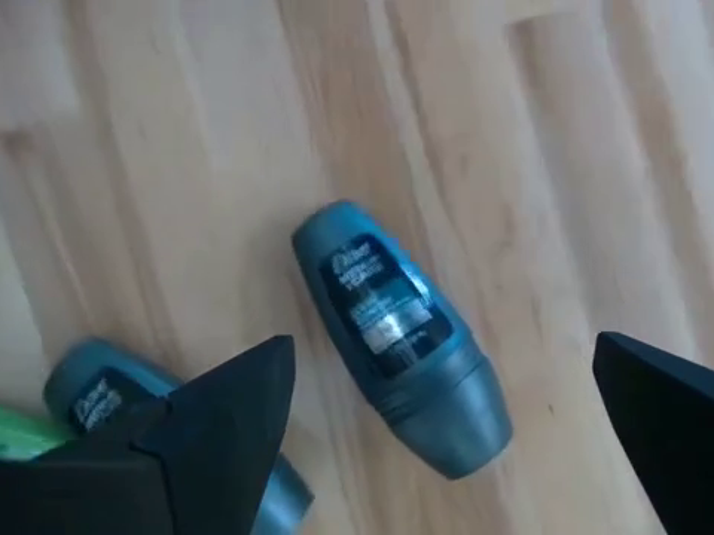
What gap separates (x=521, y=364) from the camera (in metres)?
0.195

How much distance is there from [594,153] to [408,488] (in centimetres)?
16.0

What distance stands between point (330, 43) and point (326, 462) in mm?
171

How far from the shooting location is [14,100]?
0.671ft

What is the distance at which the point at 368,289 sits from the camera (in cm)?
16.4

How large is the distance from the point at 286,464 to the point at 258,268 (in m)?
0.076

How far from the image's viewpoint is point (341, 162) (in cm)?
19.8

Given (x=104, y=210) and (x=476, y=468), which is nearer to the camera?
(x=476, y=468)

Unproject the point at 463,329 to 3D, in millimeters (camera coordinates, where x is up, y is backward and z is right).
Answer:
(-21, -164, 37)

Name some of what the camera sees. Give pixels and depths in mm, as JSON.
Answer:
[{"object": "grey-blue roll-on bottle", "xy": [399, 341], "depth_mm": 158}]

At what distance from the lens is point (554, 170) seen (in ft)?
0.635

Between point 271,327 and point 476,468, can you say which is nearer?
point 476,468

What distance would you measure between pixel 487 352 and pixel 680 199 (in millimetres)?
105

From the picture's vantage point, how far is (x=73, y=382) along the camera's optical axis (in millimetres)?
182

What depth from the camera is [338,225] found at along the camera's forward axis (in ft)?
0.572

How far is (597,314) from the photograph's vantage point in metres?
0.193

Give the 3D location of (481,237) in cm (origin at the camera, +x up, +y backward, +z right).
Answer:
(1.3, -19.6, 5.1)
